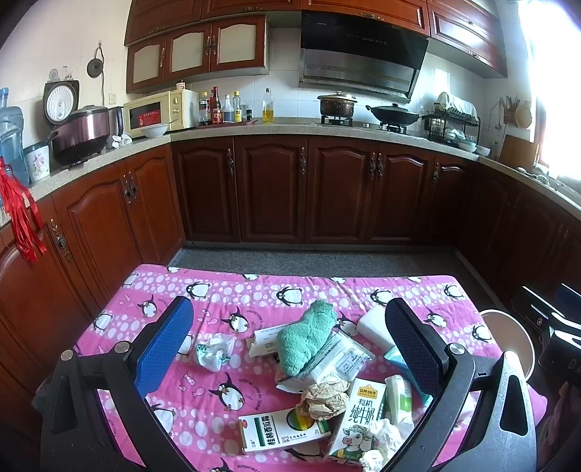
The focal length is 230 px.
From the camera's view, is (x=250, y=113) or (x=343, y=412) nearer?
(x=343, y=412)

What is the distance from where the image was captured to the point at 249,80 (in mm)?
1412

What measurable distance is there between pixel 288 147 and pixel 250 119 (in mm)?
494

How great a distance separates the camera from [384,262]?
1.418 m

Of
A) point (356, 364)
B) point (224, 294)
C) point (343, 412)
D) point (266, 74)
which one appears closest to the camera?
point (343, 412)

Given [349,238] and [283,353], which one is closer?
[283,353]

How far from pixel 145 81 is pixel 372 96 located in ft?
5.617

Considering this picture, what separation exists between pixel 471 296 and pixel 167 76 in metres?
2.488

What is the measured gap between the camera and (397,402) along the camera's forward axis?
21.3 cm

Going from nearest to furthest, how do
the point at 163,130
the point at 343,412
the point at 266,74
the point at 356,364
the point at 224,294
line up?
the point at 343,412, the point at 356,364, the point at 224,294, the point at 163,130, the point at 266,74

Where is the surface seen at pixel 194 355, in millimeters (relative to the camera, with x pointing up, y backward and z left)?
(-178, -288, 144)

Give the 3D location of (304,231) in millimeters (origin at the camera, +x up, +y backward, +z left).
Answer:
(30, -1415, -88)

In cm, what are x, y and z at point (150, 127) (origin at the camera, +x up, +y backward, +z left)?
(65.7, -107.8, 84.2)

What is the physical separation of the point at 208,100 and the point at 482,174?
6.219ft

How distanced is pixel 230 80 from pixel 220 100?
274 mm

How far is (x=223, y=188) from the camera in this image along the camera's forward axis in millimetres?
1281

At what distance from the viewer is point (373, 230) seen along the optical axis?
1410 millimetres

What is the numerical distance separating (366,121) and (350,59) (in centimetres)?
51.3

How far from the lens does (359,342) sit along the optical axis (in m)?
0.344

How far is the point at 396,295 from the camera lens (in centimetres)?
43.4

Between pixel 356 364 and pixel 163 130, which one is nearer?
pixel 356 364

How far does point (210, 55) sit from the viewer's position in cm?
109.1

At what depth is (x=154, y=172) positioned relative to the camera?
3.344 feet
